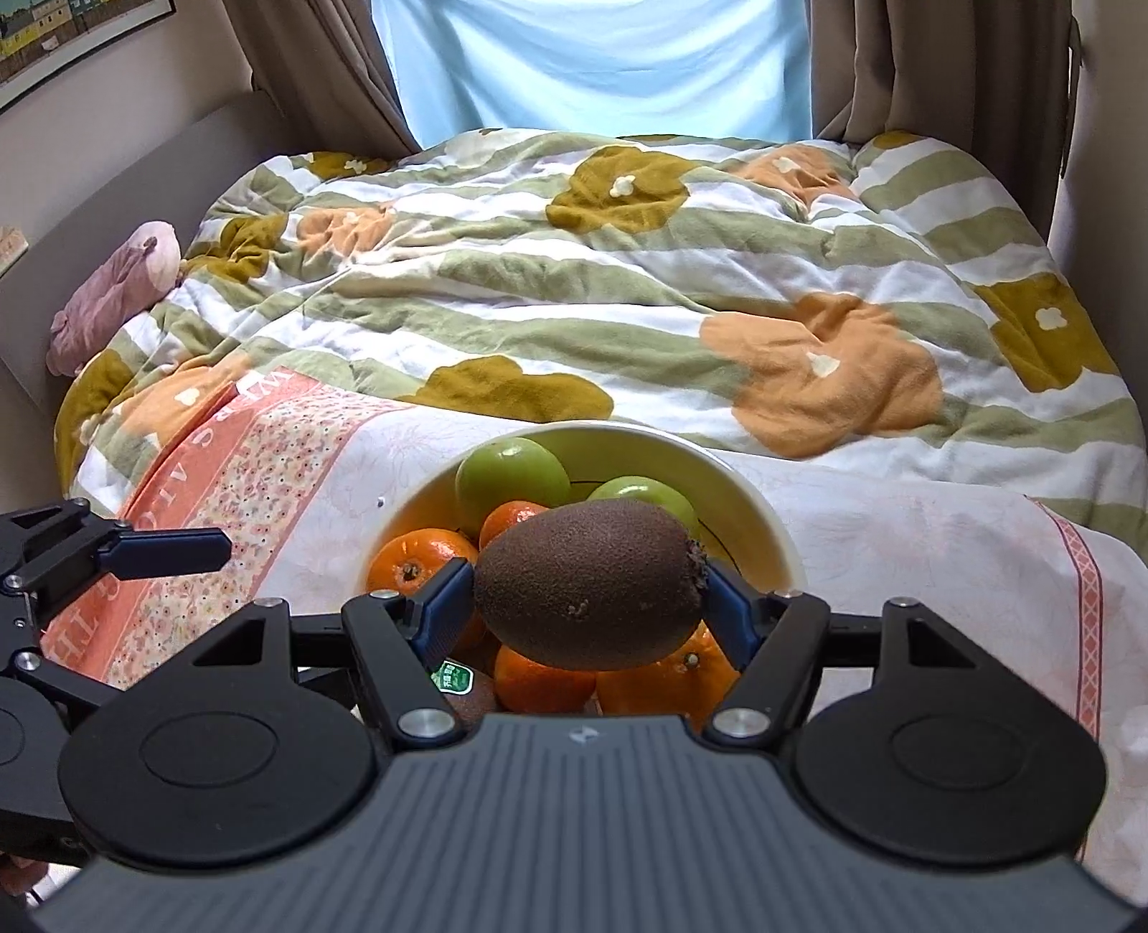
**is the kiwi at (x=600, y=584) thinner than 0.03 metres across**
no

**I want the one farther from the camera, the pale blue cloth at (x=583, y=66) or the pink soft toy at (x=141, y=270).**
pale blue cloth

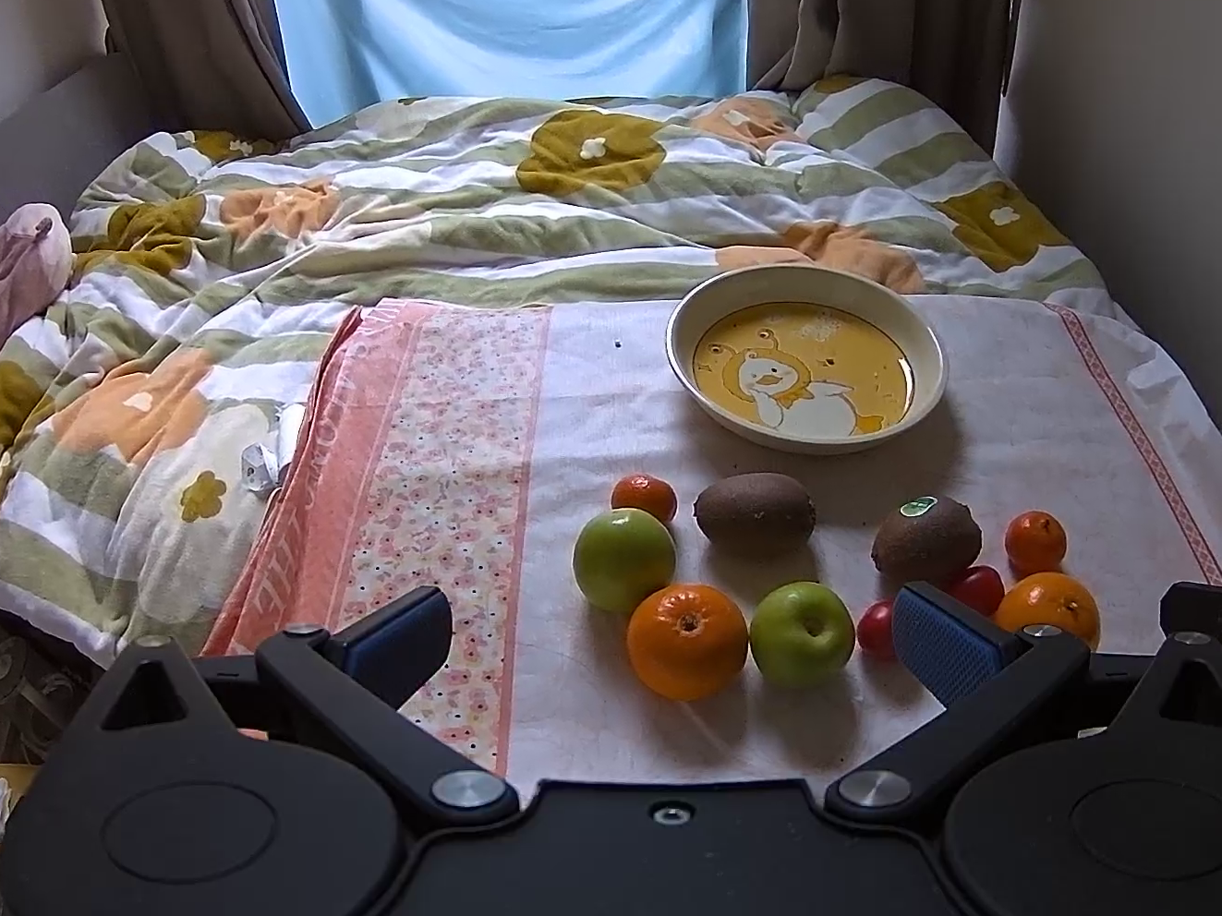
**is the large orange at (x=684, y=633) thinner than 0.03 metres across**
no

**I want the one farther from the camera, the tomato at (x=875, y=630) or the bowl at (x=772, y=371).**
bowl

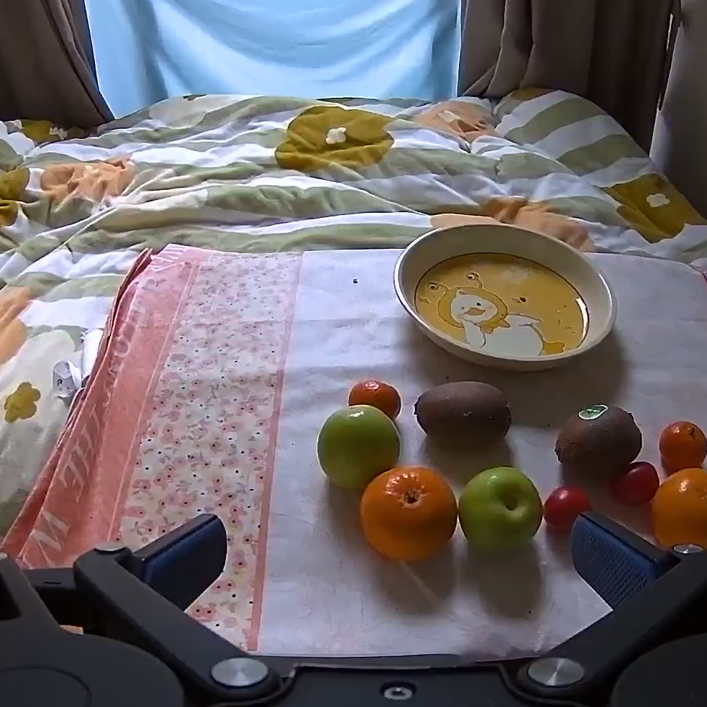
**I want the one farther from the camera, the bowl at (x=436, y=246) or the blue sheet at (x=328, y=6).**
blue sheet

